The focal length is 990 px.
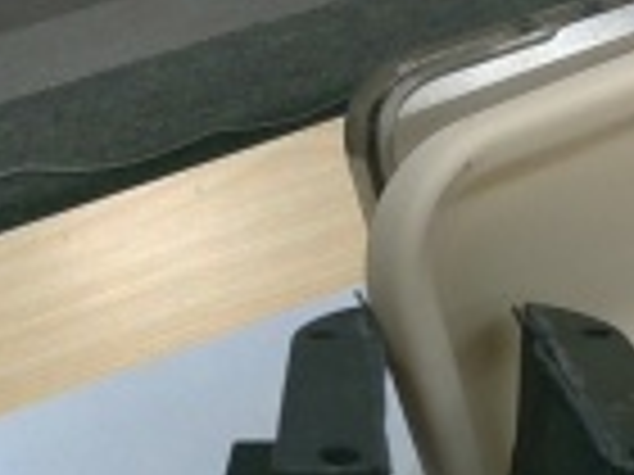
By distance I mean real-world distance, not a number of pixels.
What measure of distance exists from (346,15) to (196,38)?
0.242 metres

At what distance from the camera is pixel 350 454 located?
0.075 m

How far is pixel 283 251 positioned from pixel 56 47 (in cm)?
142.7

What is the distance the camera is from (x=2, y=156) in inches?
57.68

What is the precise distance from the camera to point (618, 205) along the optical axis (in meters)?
0.096

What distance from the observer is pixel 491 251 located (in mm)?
94

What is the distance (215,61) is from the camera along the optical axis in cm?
156.6

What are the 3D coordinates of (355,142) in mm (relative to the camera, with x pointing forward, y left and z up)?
(94, -4, 9)

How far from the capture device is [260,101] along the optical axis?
4.869 feet

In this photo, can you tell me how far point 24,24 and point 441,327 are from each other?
68.28 inches

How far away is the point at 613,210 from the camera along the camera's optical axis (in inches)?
3.79

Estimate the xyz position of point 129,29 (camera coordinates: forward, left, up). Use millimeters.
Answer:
(1663, 304, 338)

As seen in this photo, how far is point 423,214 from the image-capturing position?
0.084m

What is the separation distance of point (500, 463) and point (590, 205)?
2.7 centimetres

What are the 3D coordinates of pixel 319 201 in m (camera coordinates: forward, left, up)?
(0.338, -0.001, 0.012)

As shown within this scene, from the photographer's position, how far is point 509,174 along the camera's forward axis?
9.3 cm

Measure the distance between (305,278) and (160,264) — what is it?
4.9 centimetres
